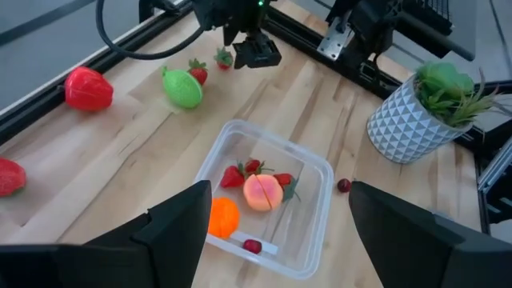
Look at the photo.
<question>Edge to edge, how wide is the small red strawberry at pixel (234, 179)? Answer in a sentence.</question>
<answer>For the small red strawberry at pixel (234, 179), the width is 2.9 centimeters.</answer>
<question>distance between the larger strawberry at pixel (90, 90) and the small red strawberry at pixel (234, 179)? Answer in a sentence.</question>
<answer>A string stretched from the larger strawberry at pixel (90, 90) to the small red strawberry at pixel (234, 179) would measure 23.1 centimeters.</answer>
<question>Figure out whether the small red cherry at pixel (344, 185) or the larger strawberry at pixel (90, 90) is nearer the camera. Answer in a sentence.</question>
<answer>Between the larger strawberry at pixel (90, 90) and the small red cherry at pixel (344, 185), the one that comes first in depth is the larger strawberry.</answer>
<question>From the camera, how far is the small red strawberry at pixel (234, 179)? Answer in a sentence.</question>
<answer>The range from the camera to the small red strawberry at pixel (234, 179) is 37.6 centimeters.</answer>
